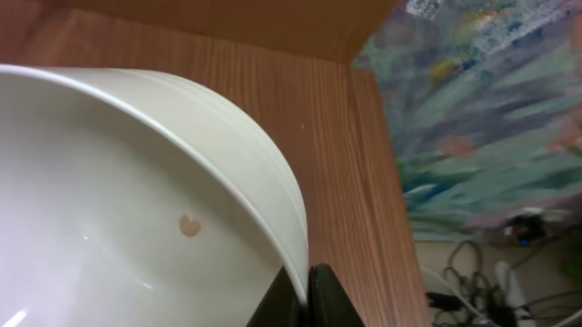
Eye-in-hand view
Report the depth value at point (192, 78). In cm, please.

Its depth is about 41.6 cm.

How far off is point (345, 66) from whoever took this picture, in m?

It's about 0.502 m away.

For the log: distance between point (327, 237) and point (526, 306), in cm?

About 134.7 cm apart.

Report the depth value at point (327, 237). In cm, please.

The camera is 37.4 cm from point (327, 237).

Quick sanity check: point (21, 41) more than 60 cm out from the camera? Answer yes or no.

no

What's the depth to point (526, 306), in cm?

131.2 cm.

